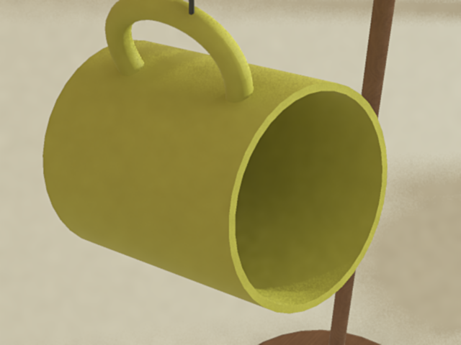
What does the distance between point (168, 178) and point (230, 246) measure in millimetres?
35

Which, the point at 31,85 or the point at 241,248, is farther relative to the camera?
the point at 31,85

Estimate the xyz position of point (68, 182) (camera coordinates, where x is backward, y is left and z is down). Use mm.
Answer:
(-541, 62, 4)

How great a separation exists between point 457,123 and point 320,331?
23.1 cm

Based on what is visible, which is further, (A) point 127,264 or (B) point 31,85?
(B) point 31,85

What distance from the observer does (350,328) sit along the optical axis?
0.972m

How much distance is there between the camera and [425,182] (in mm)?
1055

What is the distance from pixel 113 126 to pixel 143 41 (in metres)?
0.059

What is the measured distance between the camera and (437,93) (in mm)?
1112

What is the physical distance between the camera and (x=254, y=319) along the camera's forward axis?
0.976m

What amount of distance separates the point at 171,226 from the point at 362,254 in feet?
0.264

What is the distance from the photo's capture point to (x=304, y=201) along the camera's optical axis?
564 mm

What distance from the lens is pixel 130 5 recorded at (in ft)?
1.658

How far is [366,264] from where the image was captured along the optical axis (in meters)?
1.006

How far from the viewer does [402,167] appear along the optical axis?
3.490 ft

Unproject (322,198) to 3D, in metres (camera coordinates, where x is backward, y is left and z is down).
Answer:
(-0.558, -0.036, 0.010)

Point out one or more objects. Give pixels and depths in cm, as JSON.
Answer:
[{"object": "mug", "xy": [189, 150], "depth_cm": 49.6}]

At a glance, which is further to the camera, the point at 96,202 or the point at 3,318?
the point at 3,318
